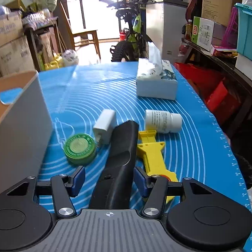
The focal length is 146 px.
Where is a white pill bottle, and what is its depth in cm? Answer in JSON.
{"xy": [163, 121], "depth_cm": 21.5}
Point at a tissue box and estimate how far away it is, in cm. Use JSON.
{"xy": [156, 83], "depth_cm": 28.1}
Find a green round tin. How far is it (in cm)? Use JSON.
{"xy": [80, 148], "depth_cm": 21.1}
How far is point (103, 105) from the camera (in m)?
0.307
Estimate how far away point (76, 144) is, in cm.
21.6
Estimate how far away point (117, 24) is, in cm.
239.2
